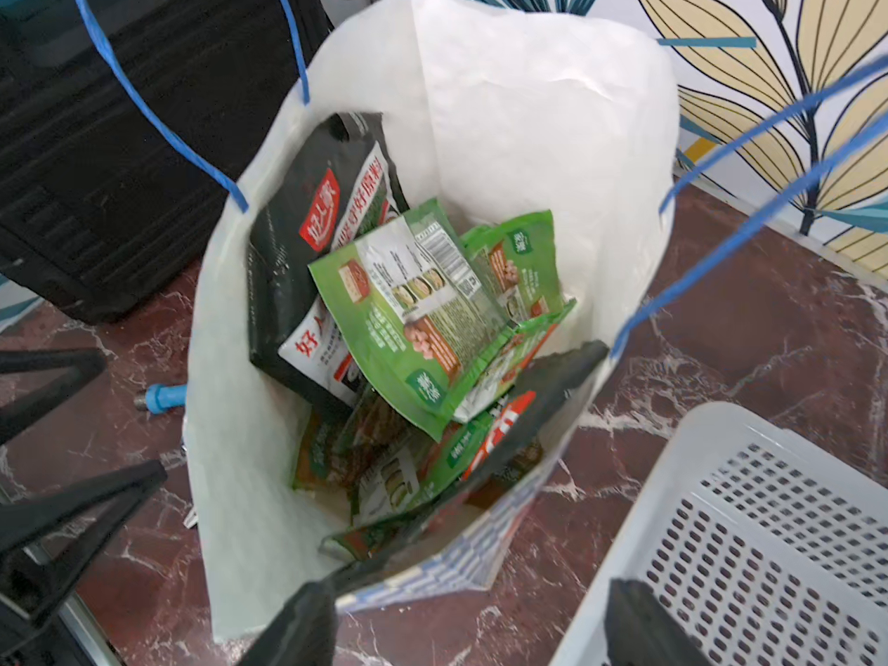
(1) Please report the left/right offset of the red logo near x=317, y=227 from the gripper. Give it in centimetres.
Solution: Left by 8.8 cm
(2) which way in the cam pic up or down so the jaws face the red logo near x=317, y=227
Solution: Up
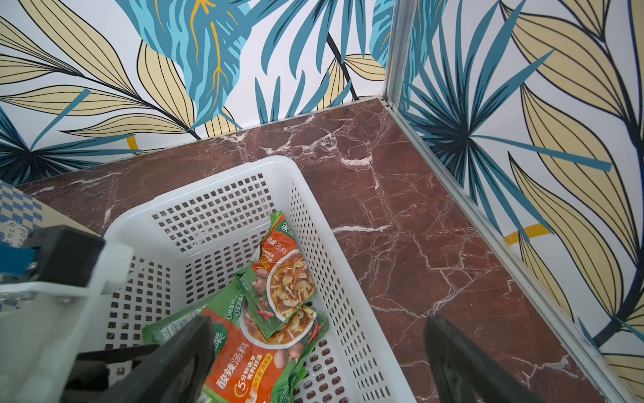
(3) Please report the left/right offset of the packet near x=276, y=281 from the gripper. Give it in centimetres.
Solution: Left by 5.9 cm
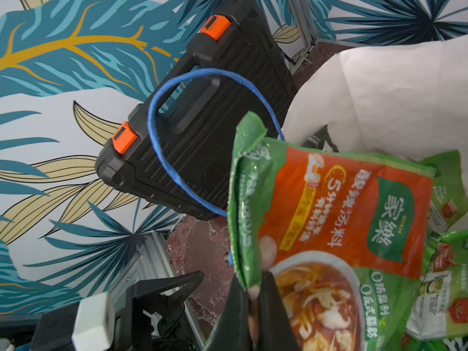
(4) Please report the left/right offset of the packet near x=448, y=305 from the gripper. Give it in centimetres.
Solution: Right by 16.9 cm
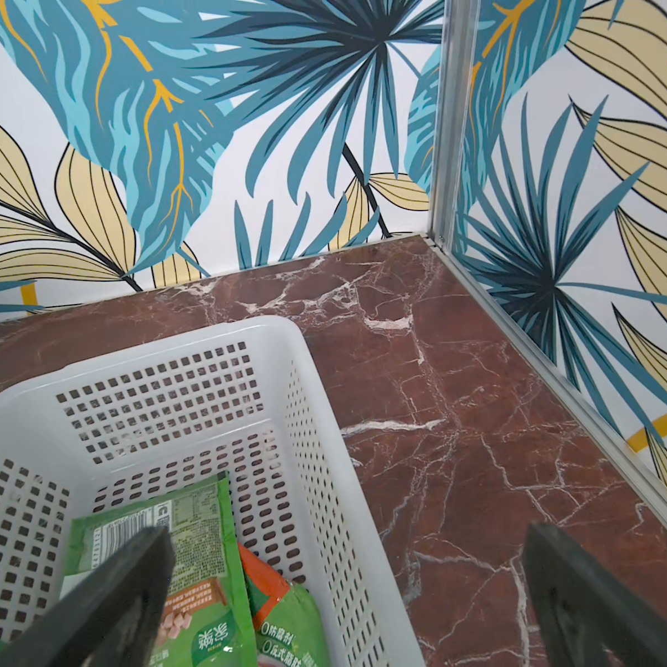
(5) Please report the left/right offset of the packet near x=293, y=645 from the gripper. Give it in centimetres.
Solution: Left by 3.6 cm
